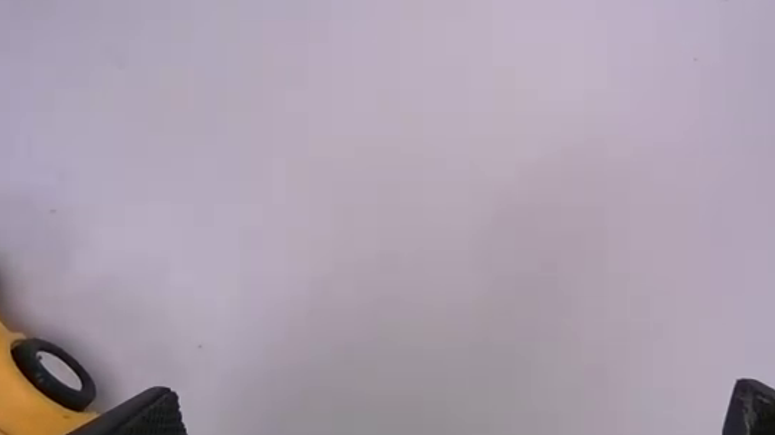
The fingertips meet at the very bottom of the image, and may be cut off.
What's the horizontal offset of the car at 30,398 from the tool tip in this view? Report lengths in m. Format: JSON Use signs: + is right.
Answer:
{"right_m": -0.114}
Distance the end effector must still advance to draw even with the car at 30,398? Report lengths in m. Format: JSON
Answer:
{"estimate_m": 0.043}
